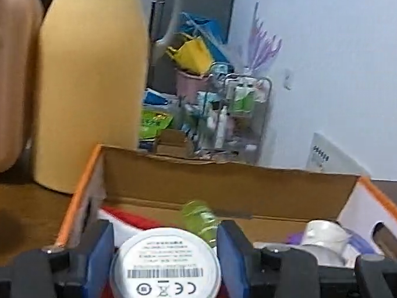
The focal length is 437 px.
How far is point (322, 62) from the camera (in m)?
1.63
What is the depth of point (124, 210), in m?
0.49
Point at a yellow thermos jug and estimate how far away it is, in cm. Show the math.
Location: (90, 73)
Opposite edges: (37, 51), (147, 74)
Span in pixels = sqrt((147 - 37)**2 + (74 - 51)**2) = 112 px
Actual span ~ 13.4 cm
Depth = focal length * actual span / span in pixels = 437 * 13.4 / 112 = 52.3 cm
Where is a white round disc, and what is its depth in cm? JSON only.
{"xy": [164, 280], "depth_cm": 13.8}
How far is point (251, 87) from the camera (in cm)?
204.1
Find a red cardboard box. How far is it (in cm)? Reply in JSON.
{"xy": [228, 187], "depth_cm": 50.7}
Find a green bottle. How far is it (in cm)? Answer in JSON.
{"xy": [199, 213], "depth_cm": 44.4}
